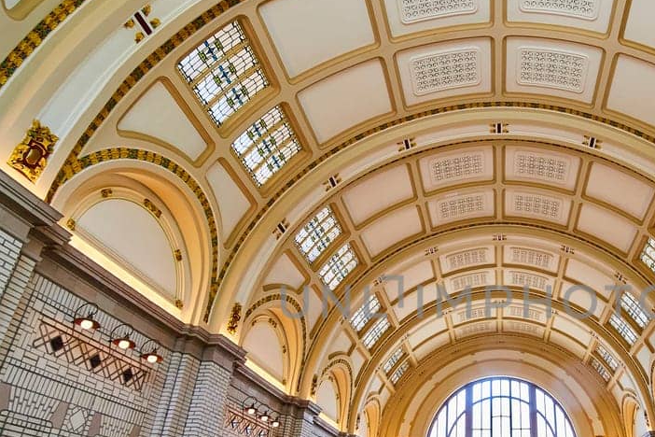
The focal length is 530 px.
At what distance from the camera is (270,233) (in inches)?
495

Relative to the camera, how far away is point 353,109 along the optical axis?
1217 cm

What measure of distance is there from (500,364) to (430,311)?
7.36 m

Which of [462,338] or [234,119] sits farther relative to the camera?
[462,338]

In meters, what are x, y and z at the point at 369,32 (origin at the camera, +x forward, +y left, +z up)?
(10.73, -1.00, 3.40)

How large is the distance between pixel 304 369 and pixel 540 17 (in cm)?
1101

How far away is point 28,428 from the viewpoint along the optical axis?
8235 mm

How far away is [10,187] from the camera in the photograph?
25.3ft

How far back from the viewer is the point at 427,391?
2565cm

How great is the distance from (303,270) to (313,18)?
21.6 ft

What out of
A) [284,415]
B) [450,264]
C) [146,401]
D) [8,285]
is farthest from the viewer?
[450,264]

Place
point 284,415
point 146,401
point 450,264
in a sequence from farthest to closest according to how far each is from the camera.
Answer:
point 450,264 → point 284,415 → point 146,401

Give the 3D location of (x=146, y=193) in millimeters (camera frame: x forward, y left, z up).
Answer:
(10756, 2800, 298)

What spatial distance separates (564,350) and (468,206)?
39.5 feet

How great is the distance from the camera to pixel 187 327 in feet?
36.8

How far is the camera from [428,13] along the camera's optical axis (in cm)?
1046

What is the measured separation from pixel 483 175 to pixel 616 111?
15.0 feet

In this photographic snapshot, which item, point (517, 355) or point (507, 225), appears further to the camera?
point (517, 355)

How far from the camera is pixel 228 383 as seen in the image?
11.7 m

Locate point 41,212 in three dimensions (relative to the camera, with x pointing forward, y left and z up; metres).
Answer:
(8.04, 3.24, -0.05)

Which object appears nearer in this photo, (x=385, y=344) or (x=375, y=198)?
(x=375, y=198)

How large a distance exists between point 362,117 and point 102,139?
509 centimetres

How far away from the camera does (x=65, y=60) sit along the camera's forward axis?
8.48 m
